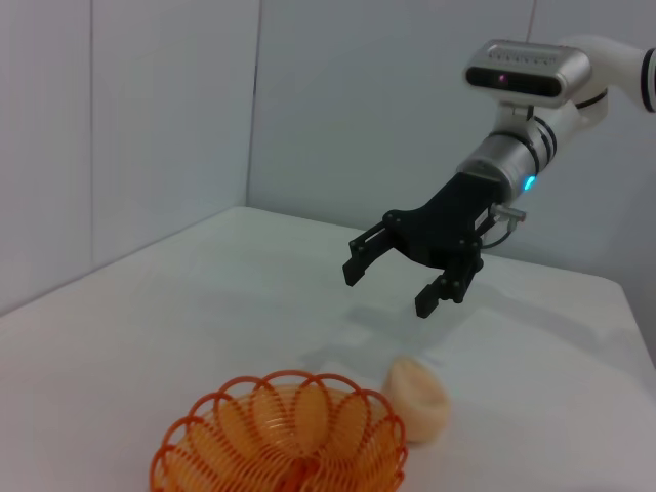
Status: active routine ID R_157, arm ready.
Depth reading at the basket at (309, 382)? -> 43 cm
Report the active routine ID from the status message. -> R_157
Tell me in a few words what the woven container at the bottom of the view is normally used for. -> Holding food or small items
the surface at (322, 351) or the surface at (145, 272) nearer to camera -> the surface at (322, 351)
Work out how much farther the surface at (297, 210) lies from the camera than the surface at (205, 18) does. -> 22 cm
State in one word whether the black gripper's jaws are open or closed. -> Open
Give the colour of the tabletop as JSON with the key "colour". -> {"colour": "white"}
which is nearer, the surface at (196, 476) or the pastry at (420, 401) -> the surface at (196, 476)
